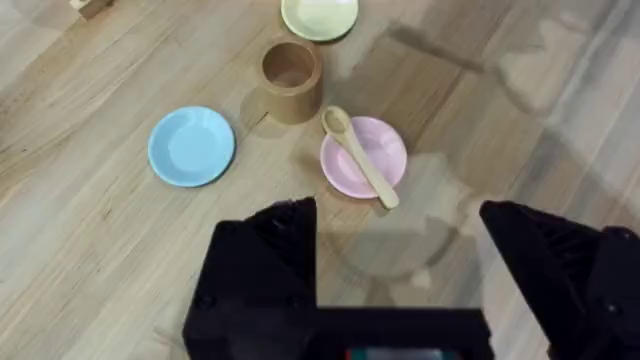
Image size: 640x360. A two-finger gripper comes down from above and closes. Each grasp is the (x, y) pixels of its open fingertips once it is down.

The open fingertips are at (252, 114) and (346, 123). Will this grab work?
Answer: No

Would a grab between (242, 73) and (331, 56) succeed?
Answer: Yes

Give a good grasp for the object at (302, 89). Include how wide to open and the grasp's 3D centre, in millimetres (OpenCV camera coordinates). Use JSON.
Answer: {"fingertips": [[248, 88], [333, 79]], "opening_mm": 78, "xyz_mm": [-24, -92, 334]}

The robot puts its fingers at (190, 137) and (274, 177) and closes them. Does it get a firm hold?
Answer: No

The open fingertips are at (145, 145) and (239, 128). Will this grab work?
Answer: Yes

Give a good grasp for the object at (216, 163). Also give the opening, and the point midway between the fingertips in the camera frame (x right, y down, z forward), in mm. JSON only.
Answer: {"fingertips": [[155, 180], [230, 118]], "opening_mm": 90, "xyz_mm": [-117, -33, 344]}

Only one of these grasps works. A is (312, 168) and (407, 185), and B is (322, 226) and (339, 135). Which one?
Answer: A

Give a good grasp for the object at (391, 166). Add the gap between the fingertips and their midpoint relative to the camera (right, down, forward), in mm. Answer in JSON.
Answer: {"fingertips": [[319, 179], [399, 132]], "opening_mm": 90, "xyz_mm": [40, -26, 341]}

